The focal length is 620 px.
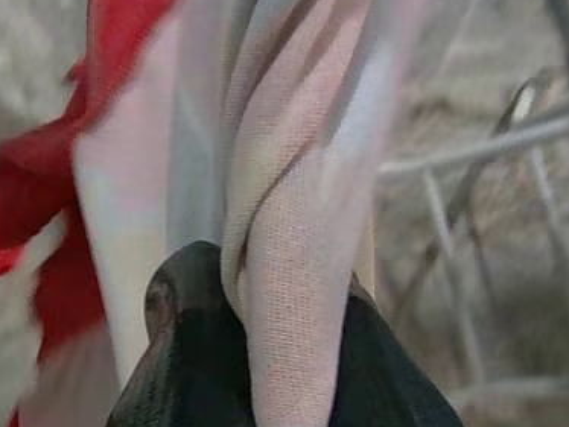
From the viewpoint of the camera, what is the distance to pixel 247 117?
65mm

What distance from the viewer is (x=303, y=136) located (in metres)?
0.063

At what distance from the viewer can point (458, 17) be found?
111.6 cm

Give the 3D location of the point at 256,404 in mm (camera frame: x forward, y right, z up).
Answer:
(58, -3, -18)

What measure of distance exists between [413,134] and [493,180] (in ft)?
0.555

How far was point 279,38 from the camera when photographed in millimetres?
65

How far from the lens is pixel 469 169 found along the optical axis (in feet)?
3.523

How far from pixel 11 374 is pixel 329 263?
2.513ft

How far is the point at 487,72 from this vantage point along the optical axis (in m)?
1.126

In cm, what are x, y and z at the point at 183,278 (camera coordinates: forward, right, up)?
(6.9, -1.2, -0.8)

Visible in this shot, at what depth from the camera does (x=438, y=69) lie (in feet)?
3.548

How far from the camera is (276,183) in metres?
0.062

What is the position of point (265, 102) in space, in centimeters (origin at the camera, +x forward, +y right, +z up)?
(6.4, -0.2, 1.1)

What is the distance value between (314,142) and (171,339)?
2.5 cm

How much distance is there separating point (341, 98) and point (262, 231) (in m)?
0.017

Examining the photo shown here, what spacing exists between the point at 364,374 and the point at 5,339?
763 millimetres

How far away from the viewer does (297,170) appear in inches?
2.46
